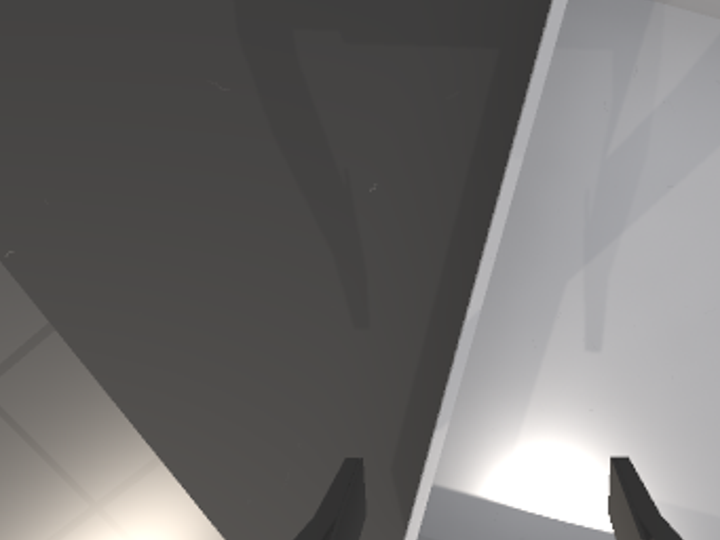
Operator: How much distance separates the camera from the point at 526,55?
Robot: 160 millimeters.
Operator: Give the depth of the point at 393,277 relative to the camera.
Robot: 188 millimeters, roughly.
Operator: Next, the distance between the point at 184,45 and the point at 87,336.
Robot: Straight line: 105 millimeters.
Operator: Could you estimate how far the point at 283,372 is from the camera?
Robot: I'd say 206 millimeters.
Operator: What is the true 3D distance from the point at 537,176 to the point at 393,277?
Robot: ~57 millimeters
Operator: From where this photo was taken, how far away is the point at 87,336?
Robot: Looks like 221 millimeters.
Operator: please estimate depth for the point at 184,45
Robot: Estimated at 186 millimeters.
